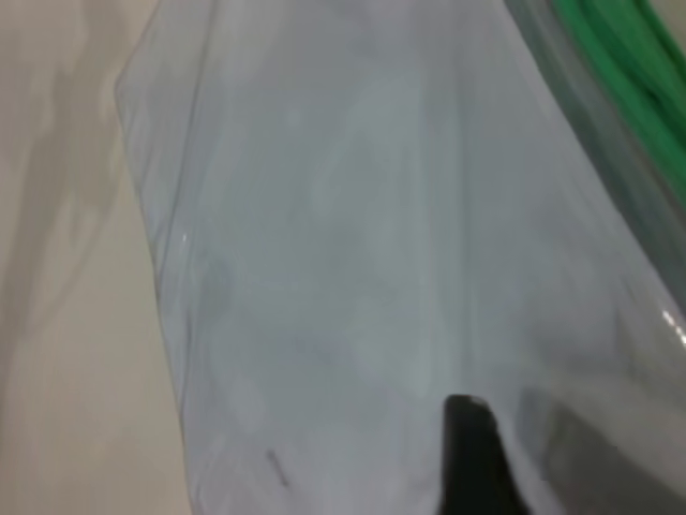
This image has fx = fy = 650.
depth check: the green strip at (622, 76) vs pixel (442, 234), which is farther pixel (442, 234)
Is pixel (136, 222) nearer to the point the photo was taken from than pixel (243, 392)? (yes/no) no
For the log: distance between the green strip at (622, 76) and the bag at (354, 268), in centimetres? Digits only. 9.5
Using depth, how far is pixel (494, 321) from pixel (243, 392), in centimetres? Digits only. 12.0
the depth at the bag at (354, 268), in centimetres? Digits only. 20.9
